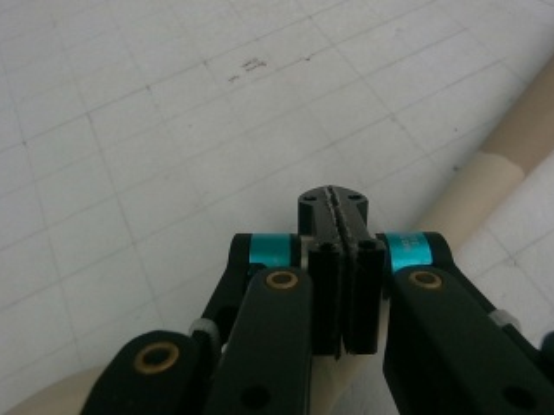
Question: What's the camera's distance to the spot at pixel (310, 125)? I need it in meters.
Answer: around 0.130 meters

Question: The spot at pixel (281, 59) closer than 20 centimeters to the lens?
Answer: yes

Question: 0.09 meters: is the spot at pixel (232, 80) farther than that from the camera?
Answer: yes

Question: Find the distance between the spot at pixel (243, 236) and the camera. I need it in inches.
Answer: around 3.2 inches

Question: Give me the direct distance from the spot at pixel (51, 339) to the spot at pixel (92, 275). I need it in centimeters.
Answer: around 2.0 centimeters

